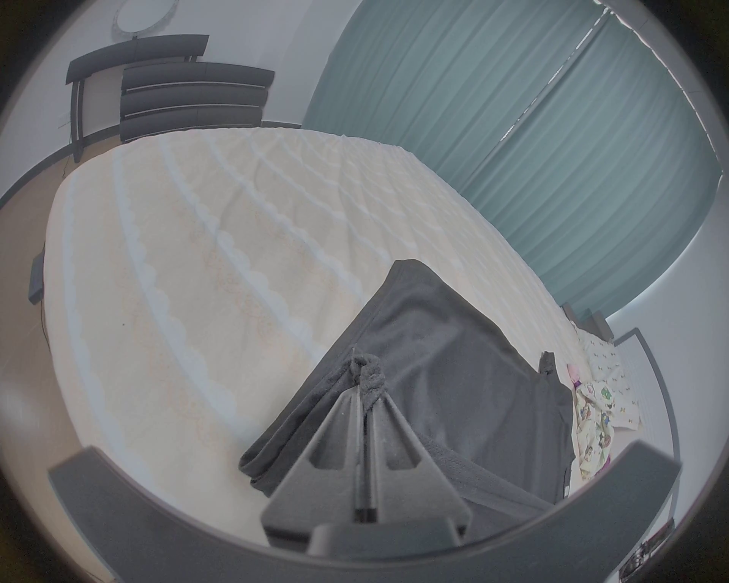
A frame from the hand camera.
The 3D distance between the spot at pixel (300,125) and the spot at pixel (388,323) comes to 245.4 centimetres.
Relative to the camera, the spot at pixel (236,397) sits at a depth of 10.6 centimetres.
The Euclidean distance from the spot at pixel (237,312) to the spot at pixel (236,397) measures 6.2 centimetres.
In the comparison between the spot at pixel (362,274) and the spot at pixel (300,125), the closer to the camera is the spot at pixel (362,274).
